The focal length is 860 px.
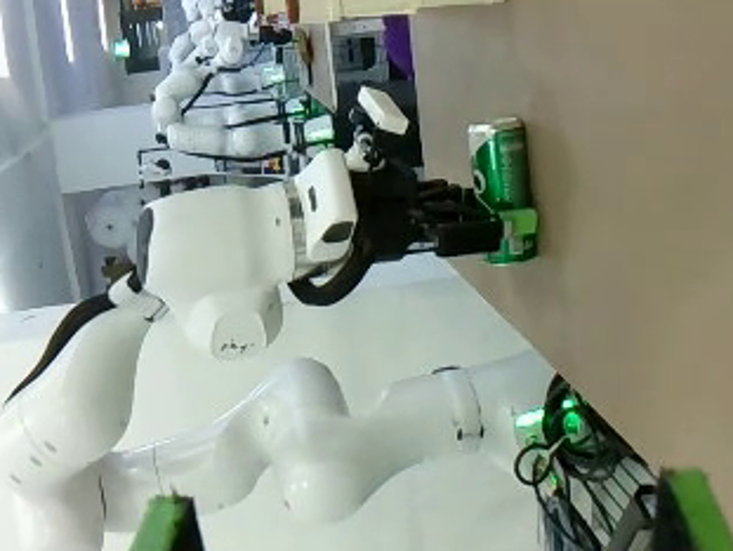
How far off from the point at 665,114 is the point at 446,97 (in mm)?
512

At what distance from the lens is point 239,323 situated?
2.346 feet

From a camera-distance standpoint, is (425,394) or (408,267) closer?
(425,394)

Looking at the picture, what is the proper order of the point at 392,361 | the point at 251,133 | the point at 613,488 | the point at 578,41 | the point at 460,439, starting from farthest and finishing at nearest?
the point at 251,133, the point at 392,361, the point at 460,439, the point at 613,488, the point at 578,41

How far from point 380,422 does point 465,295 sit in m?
0.888

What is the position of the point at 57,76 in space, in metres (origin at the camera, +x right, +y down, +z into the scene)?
(-1.892, -1.202, 4.917)

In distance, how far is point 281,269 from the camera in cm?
70.8

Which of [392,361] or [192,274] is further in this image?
[392,361]

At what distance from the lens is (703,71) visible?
1.440ft

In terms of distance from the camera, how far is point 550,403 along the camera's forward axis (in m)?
0.970

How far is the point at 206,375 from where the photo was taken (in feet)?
5.897

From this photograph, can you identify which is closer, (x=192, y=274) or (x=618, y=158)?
(x=618, y=158)

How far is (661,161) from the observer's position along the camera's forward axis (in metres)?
0.507

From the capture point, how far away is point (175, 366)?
5.859 ft

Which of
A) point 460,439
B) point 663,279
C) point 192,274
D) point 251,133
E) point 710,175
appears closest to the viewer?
point 710,175

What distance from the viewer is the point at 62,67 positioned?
4987 millimetres

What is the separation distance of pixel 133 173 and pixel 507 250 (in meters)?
4.515

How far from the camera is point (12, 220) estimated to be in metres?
4.108

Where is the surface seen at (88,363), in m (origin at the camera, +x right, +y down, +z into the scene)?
(-0.261, 0.084, 0.775)

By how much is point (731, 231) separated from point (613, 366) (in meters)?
0.211

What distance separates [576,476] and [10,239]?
371.6 cm

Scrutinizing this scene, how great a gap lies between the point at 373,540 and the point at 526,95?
1478mm

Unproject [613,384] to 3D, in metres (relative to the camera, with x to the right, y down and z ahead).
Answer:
(0.188, 0.085, 0.633)
